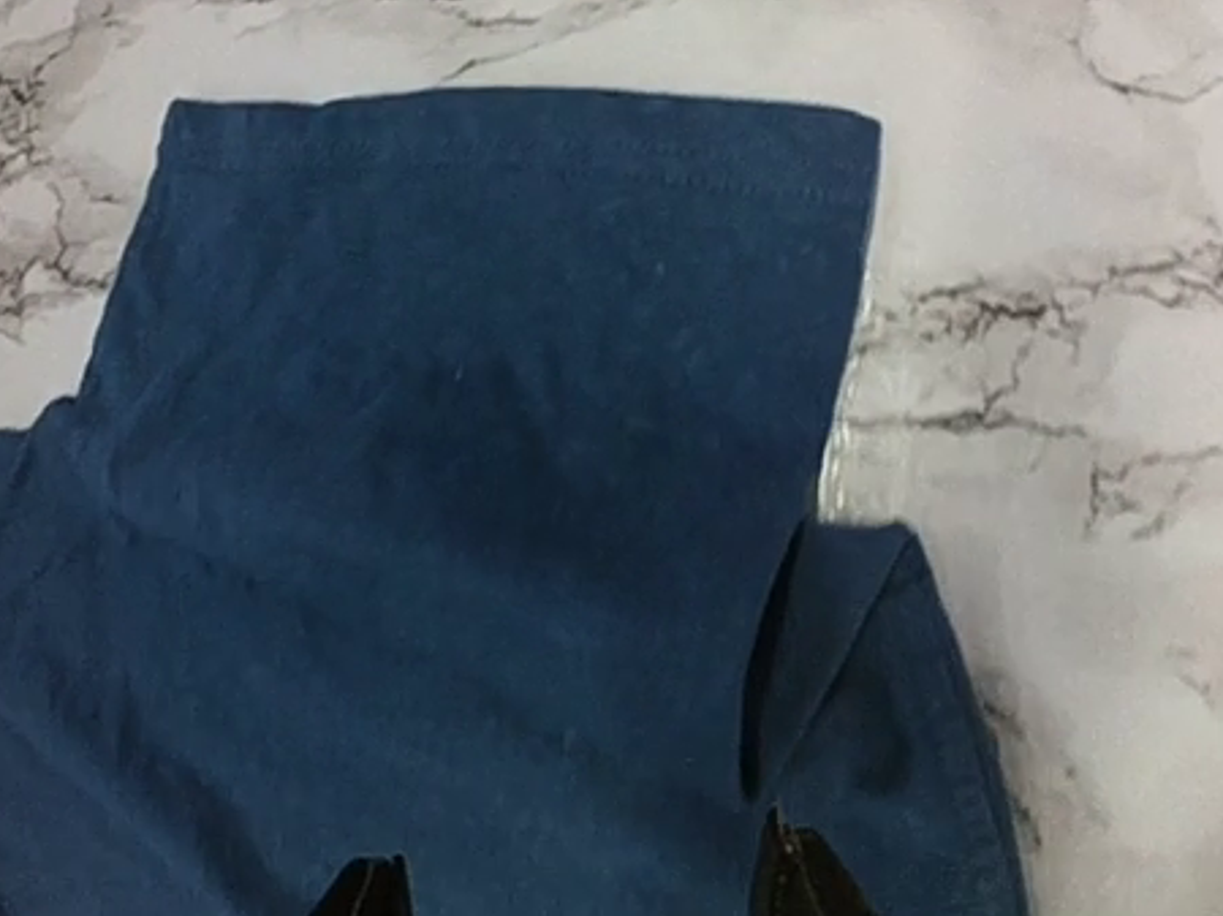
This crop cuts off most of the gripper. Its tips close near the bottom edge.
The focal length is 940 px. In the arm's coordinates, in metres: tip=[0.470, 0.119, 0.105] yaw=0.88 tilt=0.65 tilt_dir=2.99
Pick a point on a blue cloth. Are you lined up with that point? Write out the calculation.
Blue cloth: at (398, 539)
Where the gripper would land if lowered vertically: (712, 735)
Error right in the picture ≈ -0.067 m
Error up in the picture ≈ 0.038 m
Picture right, in the arm's axes = (cos(yaw), sin(yaw)) = (cos(0.88), sin(0.88)) = (0.637, 0.771)
Picture up, in the arm's axes = (-sin(yaw), cos(yaw)) = (-0.771, 0.637)
Move = error right * picture right + error up * picture up = -0.067 * (0.637, 0.771) + 0.038 * (-0.771, 0.637) = (-0.072, -0.027) m
New position = tip + move = (0.470, 0.119) + (-0.072, -0.027) = (0.398, 0.092) m
Length of the move = sqrt((-0.072)^2 + (-0.027)^2) = 0.077 m
Lined up (within 0.02 m)? 0.077 >= 0.02, so no
